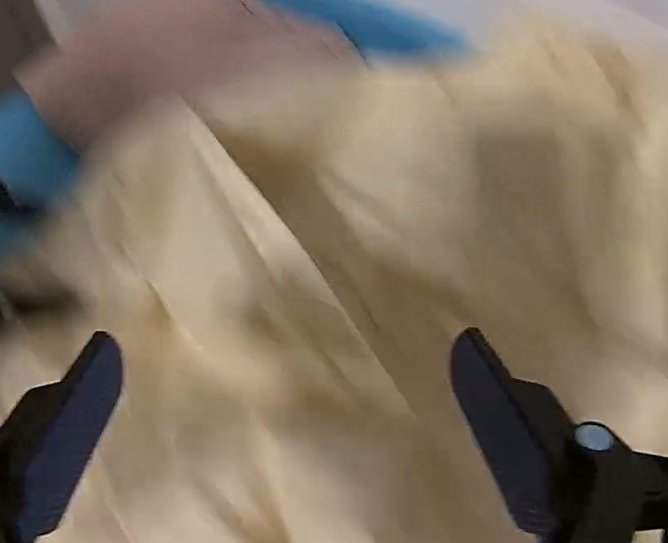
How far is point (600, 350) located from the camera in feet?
0.789

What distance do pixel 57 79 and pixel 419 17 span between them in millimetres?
369

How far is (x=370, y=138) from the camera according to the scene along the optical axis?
0.326m

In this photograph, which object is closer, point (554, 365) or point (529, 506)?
point (529, 506)

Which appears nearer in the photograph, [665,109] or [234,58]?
[665,109]

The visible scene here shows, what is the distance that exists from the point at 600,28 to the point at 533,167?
0.115m

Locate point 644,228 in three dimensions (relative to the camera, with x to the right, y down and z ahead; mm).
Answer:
(188, -20, 261)

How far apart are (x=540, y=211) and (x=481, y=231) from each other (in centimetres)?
4.4

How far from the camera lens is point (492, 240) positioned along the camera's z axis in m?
0.302

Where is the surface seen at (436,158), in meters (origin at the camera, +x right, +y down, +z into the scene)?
(0.070, -0.075, 0.330)

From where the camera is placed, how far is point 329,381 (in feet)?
0.835

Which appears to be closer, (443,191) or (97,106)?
(443,191)

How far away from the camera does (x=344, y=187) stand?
31.3 cm

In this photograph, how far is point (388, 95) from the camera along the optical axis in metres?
0.339

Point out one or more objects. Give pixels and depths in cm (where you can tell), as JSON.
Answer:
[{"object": "yellow garment", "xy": [404, 291]}, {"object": "pink garment", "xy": [134, 47], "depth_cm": 44.5}]

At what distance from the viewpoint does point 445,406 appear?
9.64 inches

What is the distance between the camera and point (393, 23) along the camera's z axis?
1.357ft

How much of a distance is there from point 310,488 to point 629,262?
0.218 metres
